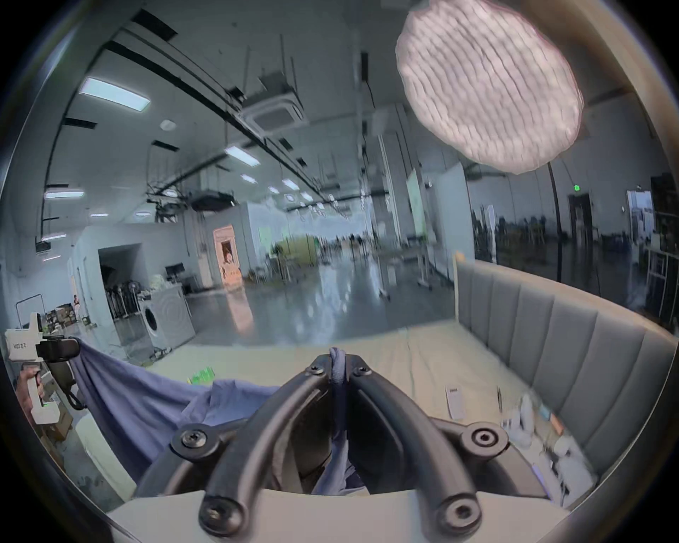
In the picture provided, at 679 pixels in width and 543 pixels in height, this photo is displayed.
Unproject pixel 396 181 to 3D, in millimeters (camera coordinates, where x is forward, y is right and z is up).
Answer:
(5486, 1709, 2697)

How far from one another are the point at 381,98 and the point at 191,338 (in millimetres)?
7529

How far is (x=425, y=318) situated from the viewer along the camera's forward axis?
7.121 ft

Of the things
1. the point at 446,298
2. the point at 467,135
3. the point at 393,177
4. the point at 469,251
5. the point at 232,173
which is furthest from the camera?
the point at 232,173

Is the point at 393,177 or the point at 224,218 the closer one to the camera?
the point at 393,177

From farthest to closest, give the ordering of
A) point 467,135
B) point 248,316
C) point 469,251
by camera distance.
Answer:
point 248,316 > point 469,251 > point 467,135

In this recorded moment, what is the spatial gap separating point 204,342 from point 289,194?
675.9 centimetres

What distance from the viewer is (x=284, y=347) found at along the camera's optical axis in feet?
3.66

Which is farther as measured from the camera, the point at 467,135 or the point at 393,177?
the point at 393,177

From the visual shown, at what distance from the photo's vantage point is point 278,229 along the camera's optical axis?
779.4cm

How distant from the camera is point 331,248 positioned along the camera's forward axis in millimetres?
7239

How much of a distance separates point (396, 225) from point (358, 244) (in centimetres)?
182.3

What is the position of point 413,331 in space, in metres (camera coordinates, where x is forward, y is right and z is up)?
(1.056, 0.416, -0.337)

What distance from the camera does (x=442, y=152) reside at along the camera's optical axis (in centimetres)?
589.2

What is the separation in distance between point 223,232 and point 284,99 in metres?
6.07

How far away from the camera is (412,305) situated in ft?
8.64

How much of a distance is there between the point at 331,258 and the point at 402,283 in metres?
3.77

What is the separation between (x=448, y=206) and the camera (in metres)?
2.83

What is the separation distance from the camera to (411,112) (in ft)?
17.66

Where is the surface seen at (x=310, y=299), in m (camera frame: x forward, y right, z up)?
(3.812, -0.563, -0.548)

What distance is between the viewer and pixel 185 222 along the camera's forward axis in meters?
6.19

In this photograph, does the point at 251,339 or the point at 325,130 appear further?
the point at 325,130

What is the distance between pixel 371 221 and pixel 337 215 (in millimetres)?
1310
